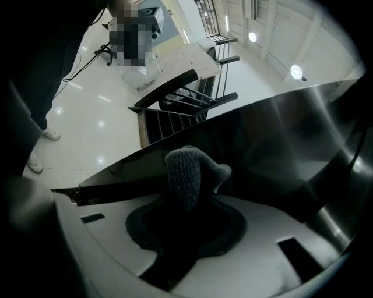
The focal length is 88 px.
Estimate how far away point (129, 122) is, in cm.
126.2
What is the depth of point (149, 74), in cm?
143.1
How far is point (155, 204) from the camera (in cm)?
6.7
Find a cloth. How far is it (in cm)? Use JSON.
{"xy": [187, 171], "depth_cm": 8.1}
